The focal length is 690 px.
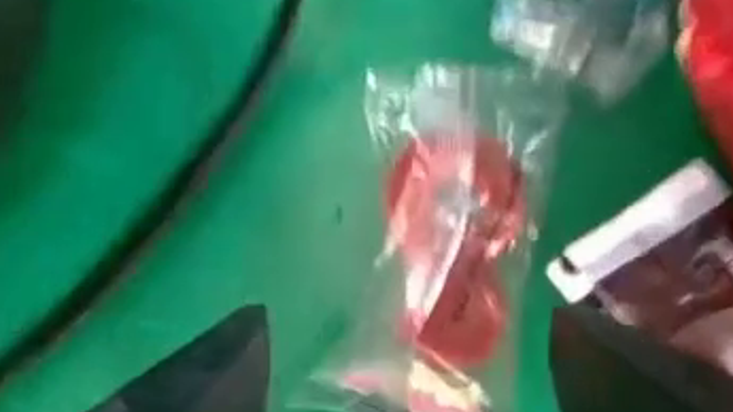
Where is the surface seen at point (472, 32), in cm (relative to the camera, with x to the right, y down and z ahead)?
(2.1, -3.4, 13.5)

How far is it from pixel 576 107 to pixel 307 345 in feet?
0.224

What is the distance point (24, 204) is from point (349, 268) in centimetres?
7.5

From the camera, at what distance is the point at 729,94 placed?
0.105m

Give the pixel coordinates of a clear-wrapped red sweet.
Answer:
[440,258]

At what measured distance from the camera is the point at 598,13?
0.125 metres

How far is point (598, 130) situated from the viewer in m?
0.127

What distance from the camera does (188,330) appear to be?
140mm

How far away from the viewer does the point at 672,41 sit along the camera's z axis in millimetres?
126

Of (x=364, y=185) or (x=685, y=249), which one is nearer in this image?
(x=685, y=249)

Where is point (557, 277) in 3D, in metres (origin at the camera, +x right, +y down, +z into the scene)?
(0.034, 0.013, 0.123)

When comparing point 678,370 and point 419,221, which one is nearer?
point 678,370

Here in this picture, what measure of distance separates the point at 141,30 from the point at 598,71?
3.79 inches

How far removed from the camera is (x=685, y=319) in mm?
113

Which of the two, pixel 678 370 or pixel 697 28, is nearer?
pixel 678 370

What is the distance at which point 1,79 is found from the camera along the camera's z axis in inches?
5.23

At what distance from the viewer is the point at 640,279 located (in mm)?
117

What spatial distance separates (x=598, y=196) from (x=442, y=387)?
0.149 feet
